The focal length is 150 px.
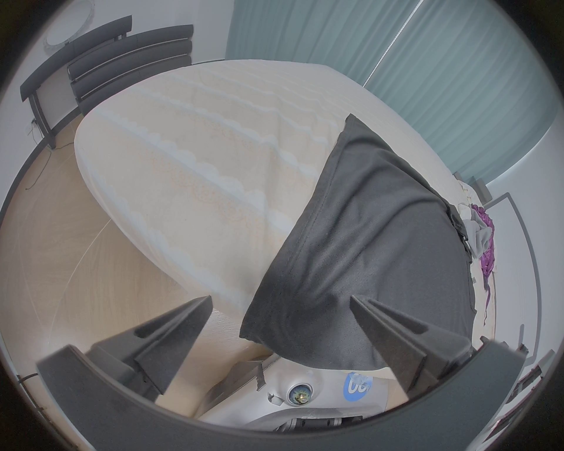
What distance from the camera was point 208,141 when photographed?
5.67 inches

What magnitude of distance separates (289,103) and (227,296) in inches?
12.49

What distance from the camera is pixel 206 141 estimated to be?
0.143 m

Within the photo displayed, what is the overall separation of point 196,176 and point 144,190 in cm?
5.2

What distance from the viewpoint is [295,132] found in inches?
7.70

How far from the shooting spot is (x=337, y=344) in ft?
0.368

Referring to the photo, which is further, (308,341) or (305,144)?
(305,144)

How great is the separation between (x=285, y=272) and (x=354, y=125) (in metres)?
0.304

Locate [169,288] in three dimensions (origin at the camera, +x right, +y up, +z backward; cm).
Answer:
(-37.1, -21.1, -41.3)

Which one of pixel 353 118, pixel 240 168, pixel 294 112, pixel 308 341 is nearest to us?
pixel 308 341

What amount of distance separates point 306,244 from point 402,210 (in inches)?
7.54

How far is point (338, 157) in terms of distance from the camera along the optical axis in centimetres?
19.1

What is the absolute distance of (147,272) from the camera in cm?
39.6

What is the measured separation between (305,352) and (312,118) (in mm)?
324

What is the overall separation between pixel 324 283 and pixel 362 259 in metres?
0.053

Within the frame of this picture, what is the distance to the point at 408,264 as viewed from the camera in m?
0.164

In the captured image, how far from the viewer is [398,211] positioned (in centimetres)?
19.4

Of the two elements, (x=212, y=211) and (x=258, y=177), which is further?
(x=258, y=177)

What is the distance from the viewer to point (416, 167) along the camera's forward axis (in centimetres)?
34.5

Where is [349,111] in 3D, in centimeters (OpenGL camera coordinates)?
(18.3, 30.9, -33.1)

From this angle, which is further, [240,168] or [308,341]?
[240,168]

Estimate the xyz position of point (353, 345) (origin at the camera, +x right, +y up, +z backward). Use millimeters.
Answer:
(69, -116, -115)

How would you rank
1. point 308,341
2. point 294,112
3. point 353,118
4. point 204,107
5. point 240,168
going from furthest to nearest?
point 353,118 > point 294,112 > point 204,107 > point 240,168 > point 308,341
